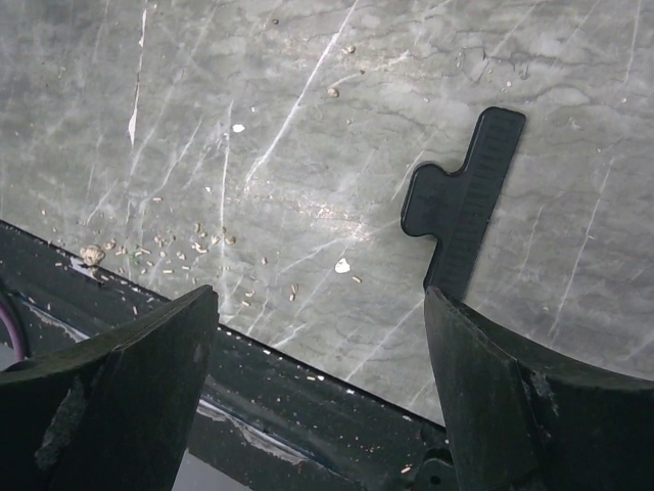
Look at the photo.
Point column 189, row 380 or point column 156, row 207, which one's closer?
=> Point column 189, row 380.
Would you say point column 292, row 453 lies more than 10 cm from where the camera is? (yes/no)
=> Yes.
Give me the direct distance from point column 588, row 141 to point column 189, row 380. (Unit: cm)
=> 19.3 cm.
